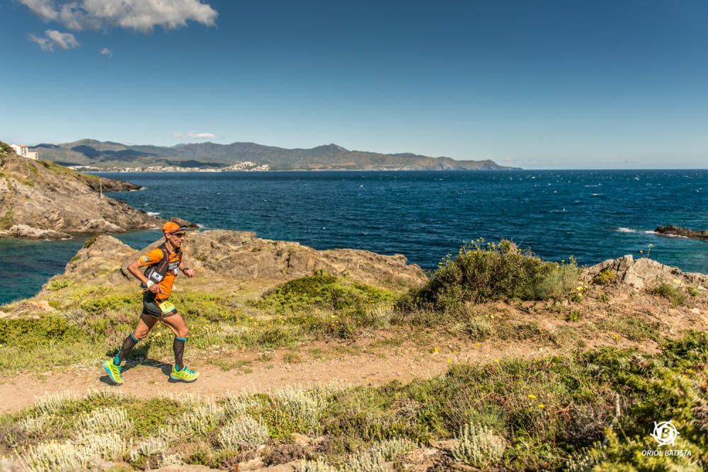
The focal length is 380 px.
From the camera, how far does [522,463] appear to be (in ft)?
14.0

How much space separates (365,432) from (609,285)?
29.9 ft

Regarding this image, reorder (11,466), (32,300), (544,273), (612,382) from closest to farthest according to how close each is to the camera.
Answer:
(11,466)
(612,382)
(544,273)
(32,300)

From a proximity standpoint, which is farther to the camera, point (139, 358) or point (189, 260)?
point (189, 260)

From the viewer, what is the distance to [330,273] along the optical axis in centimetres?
2041

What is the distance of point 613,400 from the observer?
502cm

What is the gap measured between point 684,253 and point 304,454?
44685 millimetres

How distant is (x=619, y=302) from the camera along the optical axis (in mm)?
9930

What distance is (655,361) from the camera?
5734 mm

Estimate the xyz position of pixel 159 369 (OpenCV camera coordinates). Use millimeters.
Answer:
(-4277, 2929, 8398)

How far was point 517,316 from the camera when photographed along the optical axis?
31.8ft

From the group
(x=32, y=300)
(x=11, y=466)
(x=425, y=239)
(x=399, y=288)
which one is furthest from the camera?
(x=425, y=239)

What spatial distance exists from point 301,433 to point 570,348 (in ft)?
18.2

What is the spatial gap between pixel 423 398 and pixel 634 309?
22.4 ft

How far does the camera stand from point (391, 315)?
10727mm

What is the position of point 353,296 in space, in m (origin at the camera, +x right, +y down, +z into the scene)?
(-0.01, 2.47, 15.49)

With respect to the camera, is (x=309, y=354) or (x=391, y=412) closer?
(x=391, y=412)

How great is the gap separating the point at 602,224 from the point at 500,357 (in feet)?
181

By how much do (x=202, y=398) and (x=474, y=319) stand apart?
6.30m

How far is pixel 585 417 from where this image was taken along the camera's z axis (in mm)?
4629

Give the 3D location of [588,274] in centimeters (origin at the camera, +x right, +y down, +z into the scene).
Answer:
(736, 120, 1198)

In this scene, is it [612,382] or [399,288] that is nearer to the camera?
[612,382]

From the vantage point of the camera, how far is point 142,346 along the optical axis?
9602mm
